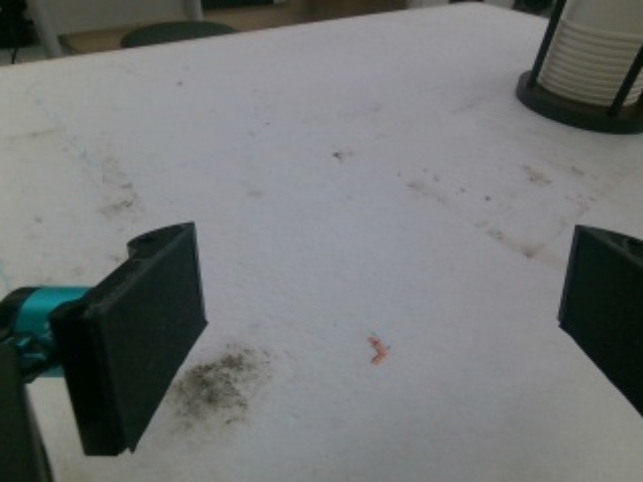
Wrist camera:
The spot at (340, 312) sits 166 mm from the camera.
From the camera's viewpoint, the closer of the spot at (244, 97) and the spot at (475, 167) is the spot at (475, 167).
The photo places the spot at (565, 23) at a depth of 304 mm.
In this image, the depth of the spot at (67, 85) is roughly 321 mm.
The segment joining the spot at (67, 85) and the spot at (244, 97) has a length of 127 mm.
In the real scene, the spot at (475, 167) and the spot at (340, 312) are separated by 142 mm, point to point.
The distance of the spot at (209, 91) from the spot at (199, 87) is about 12 mm.
